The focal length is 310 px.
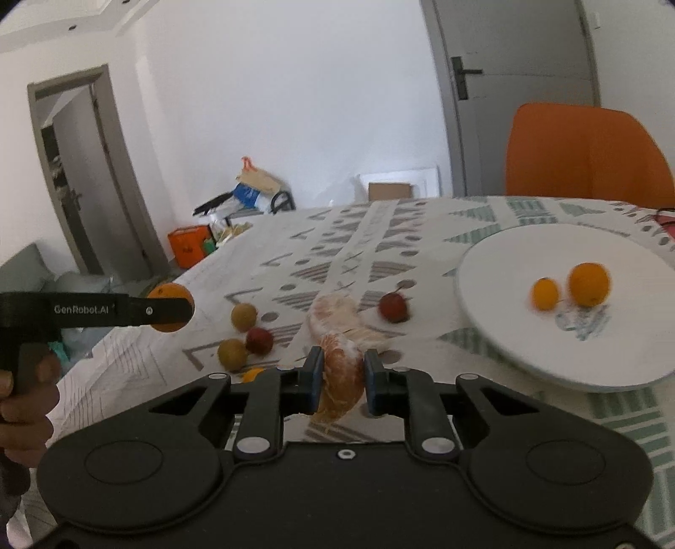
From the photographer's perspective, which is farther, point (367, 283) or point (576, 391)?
point (367, 283)

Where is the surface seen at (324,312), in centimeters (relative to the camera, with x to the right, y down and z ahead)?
(-1.8, 2.7, 26.1)

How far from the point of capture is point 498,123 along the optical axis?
4.381ft

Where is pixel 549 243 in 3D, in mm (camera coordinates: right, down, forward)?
(194, -35, 257)

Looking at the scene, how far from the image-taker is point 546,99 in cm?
116.3

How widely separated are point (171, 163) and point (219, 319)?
2.484m

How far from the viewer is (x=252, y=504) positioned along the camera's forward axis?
0.040 m

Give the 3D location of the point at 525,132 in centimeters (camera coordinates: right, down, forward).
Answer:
(40.2, -33.1, 57.3)

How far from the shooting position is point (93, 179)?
200.5 cm

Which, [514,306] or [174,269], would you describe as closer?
[514,306]

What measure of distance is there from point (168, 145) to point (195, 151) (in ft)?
1.096

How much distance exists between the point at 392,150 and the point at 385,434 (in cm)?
168.6

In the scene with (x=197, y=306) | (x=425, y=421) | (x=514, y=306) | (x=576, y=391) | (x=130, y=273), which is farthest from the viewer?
(x=130, y=273)

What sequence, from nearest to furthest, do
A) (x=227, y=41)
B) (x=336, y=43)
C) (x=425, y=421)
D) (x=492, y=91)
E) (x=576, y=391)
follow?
(x=425, y=421) < (x=576, y=391) < (x=492, y=91) < (x=336, y=43) < (x=227, y=41)

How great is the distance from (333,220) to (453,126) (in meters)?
1.295

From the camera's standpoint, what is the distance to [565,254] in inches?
9.70

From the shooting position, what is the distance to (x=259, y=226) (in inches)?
22.87

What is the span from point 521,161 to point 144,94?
2.788 meters

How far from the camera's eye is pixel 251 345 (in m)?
0.248

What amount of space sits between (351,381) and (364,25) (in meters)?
1.820

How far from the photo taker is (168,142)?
208.8cm

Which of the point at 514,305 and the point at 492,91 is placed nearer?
the point at 514,305

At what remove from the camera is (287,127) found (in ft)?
5.769
